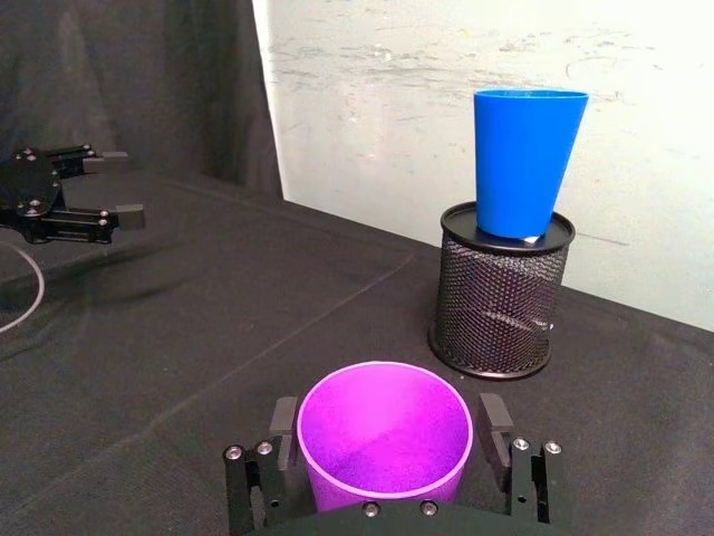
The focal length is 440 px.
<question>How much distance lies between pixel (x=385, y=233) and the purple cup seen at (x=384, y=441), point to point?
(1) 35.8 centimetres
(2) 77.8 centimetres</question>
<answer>1</answer>
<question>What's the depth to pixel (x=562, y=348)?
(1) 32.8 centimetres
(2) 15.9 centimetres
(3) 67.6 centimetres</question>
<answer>1</answer>
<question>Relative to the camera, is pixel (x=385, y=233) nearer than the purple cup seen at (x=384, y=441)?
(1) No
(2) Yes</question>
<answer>1</answer>
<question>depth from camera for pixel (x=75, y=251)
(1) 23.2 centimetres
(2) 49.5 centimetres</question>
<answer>2</answer>
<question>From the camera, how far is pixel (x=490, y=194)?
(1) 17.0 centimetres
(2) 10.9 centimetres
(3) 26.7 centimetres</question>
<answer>3</answer>
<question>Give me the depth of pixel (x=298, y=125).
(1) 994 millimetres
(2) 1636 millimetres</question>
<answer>1</answer>
